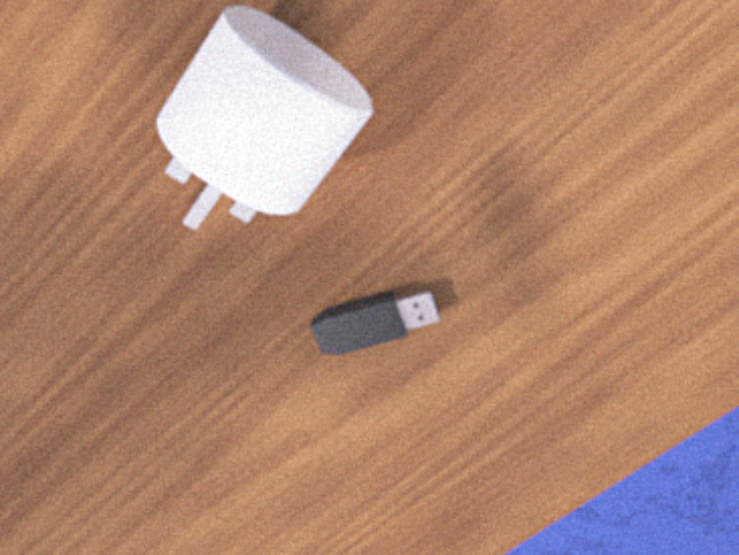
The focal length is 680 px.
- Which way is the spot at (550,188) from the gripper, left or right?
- Looks like right.
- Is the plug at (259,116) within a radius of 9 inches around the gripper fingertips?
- yes
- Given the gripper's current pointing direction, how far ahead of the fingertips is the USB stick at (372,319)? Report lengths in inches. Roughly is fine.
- It's 5 inches.
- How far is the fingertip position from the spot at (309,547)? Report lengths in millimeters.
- Something like 236 millimeters.
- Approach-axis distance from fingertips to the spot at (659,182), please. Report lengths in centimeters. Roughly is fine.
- 13 centimeters in the pointing direction.
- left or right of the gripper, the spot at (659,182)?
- Right, I think.
